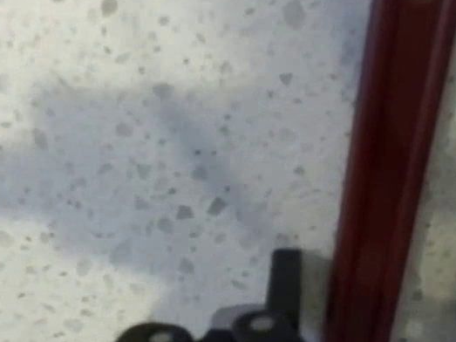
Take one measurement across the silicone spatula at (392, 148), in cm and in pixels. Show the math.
Actual size ≈ 1.9 cm
Endpoints: (351, 142), (429, 155)
Size in pixels = √((429 - 351)² + (155 - 142)²) = 79 px
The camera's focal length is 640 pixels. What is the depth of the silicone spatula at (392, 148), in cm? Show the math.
Distance from the camera = focal length · actual size / size in pixels = 640 · 1.9 / 79 = 15.4 cm
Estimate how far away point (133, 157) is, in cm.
15.5
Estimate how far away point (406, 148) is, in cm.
15.2
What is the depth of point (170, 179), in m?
0.157
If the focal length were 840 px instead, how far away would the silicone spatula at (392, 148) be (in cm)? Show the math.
Distance from the camera = focal length · actual size / size in pixels = 840 · 1.9 / 79 = 20.2 cm
